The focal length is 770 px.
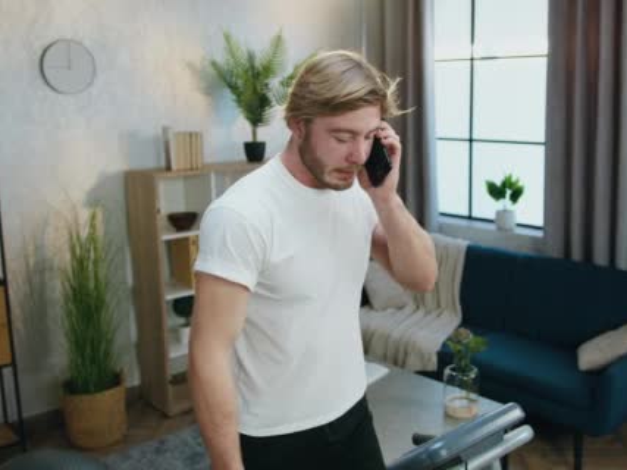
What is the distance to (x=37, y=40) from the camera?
12.3 ft

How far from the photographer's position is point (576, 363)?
3.52 m

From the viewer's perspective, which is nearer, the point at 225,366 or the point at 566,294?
the point at 225,366

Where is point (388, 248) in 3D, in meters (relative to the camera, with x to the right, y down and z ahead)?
(0.16, 0.03, 1.63)

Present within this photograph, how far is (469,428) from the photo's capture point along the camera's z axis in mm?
1485

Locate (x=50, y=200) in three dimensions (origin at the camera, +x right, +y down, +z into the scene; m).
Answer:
(-1.31, -0.17, 3.89)

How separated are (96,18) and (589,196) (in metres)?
2.67

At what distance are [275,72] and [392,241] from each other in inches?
114

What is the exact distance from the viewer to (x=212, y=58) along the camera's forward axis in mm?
4351

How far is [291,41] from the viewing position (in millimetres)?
4762

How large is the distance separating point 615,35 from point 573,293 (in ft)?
4.16

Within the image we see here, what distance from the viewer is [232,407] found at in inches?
52.8

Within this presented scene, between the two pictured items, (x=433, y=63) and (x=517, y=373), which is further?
(x=433, y=63)

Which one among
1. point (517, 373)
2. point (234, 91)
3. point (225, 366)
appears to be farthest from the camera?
point (234, 91)

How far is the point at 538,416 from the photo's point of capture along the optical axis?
362cm

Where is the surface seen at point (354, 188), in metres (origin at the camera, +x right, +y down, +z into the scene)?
(0.09, -0.10, 1.63)

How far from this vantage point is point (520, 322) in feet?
13.1

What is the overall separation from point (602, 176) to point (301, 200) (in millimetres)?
2753

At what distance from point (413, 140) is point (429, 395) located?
2079mm

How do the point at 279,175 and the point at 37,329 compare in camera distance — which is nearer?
the point at 279,175

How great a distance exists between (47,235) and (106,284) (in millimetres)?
377

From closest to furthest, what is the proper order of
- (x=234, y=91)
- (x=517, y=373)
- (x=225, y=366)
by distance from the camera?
(x=225, y=366)
(x=517, y=373)
(x=234, y=91)

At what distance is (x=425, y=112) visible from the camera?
4.64m
